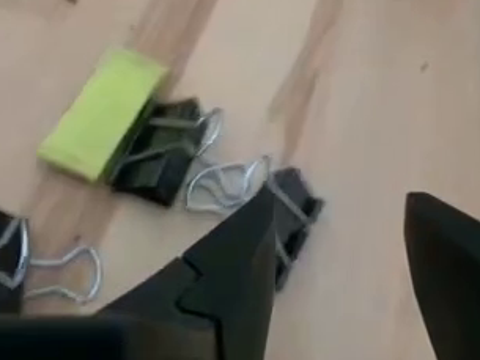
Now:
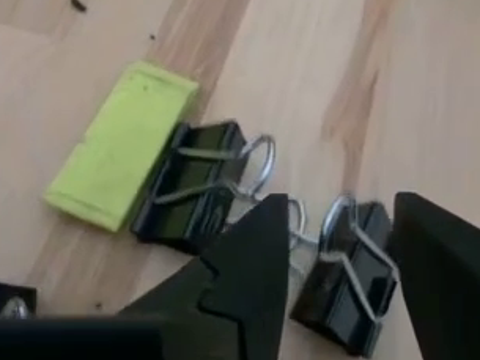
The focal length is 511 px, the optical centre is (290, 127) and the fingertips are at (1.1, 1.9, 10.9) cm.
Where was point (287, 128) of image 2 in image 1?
[240, 106]
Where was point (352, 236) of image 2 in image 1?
[271, 193]
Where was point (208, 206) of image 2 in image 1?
[170, 163]
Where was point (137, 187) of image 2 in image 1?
[113, 148]
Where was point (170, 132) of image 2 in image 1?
[142, 106]
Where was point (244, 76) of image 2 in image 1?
[208, 63]
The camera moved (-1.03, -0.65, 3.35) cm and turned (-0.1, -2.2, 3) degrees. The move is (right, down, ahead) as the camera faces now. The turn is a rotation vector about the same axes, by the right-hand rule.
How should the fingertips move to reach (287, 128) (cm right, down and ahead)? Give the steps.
Match in image 1: (240, 106)
Lens distortion: small
Corrected for the turn = (240, 106) rotated by (0.1, 2.2, -3) degrees = (259, 107)
Disparity in x = 259 - 287 = -28 px
Pixels from centre = 259 - 290 = -31 px
Depth = (focal length × move right - pixels from centre × move ahead) / disparity = (511 × (-1.03) - (-31) × 3.35) / (-28) = (-526.33 - (-103.85)) / (-28) = -422.48 / (-28) = 15.1 cm
Right of the camera = (x - centre x) × depth / focal length = (287 - 290) × 15.1 / 511 = -0.1 cm
Down from the camera = (y - centre y) × depth / focal length = (128 - 127) × 15.1 / 511 = 0.0 cm
Offset = (right, down, depth) - fingertips = (-0.1, 0.0, 15.1) - (1.1, 1.9, 10.9) = (-1.2, -1.9, 4.2) cm
Would the fingertips close on that exact spot? no
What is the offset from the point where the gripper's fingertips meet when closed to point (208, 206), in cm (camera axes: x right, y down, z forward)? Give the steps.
Match in image 1: (170, 163)
Lens distortion: small
Corrected for the turn = (170, 163) rotated by (0.1, 2.2, -3) degrees = (193, 167)
Disparity in y = 167 - 206 = -39 px
Pixels from centre = 167 - 127 = 40 px
Depth = (focal length × move down - pixels from centre × move ahead) / disparity = (511 × (-0.65) - 40 × 3.35) / (-39) = (-332.15 - 134) / (-39) = -466.15 / (-39) = 12.0 cm
Right of the camera = (x - centre x) × depth / focal length = (208 - 290) × 12.0 / 511 = -1.9 cm
Down from the camera = (y - centre y) × depth / focal length = (206 - 127) × 12.0 / 511 = 1.9 cm
Offset = (right, down, depth) - fingertips = (-1.9, 1.9, 12.0) - (1.1, 1.9, 10.9) = (-3.0, 0.0, 1.1) cm
Would the fingertips close on that exact spot? maybe
